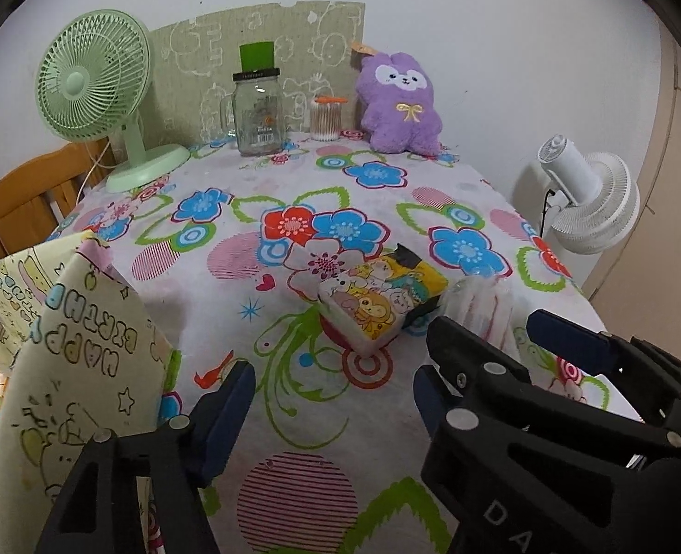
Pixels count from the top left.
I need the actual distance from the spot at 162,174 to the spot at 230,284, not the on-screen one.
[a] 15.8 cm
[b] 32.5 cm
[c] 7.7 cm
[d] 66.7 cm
b
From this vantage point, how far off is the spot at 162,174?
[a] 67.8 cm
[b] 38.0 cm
b
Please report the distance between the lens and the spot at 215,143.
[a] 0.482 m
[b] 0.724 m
a
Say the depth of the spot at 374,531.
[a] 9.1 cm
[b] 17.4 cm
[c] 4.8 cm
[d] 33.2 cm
a
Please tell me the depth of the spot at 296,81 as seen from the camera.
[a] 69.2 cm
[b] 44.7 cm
b
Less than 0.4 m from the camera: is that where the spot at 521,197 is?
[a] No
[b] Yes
a
